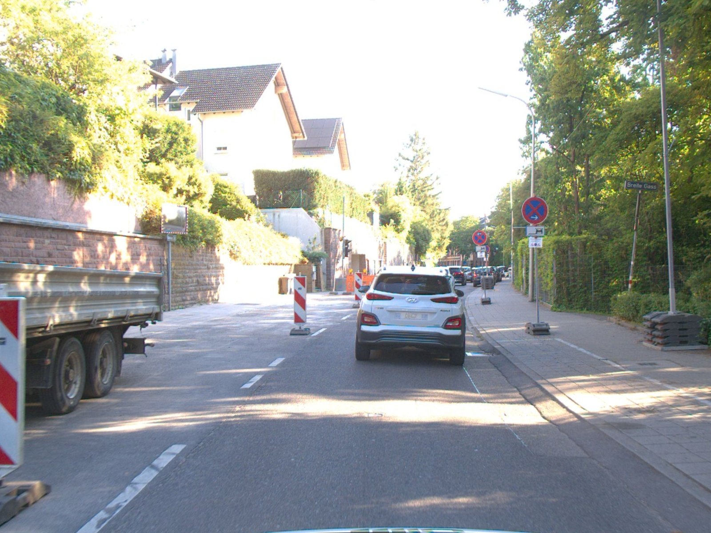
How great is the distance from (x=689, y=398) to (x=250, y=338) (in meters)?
9.65

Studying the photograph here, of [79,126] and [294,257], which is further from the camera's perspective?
[294,257]

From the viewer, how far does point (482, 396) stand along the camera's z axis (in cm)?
894

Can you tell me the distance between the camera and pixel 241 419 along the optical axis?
7126 mm

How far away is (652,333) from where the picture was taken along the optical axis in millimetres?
12946

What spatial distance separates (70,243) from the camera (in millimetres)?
17799

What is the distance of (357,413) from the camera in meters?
7.61

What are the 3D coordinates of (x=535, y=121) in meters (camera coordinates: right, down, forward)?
(8.05, -6.15, 31.83)

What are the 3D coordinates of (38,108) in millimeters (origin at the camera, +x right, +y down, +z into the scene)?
(-7736, -3685, 17650)

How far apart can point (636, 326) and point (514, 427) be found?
1031 cm

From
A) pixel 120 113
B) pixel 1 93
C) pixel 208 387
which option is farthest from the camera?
pixel 120 113

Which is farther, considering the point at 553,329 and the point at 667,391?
the point at 553,329

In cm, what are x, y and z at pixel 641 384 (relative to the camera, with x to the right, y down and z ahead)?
(354, 140, 885)

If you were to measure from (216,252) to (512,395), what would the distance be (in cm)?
2192

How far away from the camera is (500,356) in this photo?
1278 cm

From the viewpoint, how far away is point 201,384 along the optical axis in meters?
9.34

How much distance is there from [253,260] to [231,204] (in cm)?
1267

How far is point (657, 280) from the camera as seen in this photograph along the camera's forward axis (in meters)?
26.1

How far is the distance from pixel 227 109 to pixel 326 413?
142 feet

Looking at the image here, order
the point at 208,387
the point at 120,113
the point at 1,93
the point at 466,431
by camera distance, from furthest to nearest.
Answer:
the point at 120,113 > the point at 1,93 > the point at 208,387 > the point at 466,431

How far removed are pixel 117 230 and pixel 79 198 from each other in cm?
269

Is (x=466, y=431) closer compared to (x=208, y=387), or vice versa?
(x=466, y=431)

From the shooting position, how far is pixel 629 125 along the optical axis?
25220 mm
